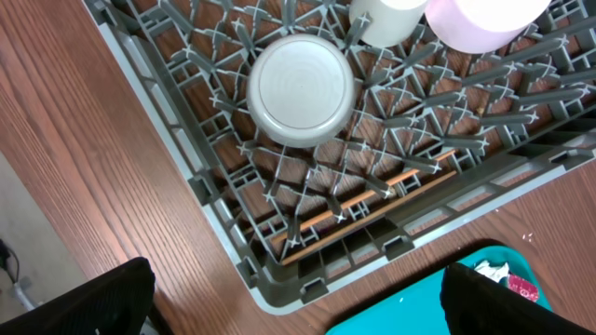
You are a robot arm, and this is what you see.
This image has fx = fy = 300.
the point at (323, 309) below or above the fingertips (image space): below
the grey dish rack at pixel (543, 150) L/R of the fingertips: right
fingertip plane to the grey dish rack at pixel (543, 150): 0.23 metres
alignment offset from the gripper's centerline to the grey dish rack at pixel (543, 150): right: 0.27 metres / down: 0.05 metres
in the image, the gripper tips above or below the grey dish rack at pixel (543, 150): below
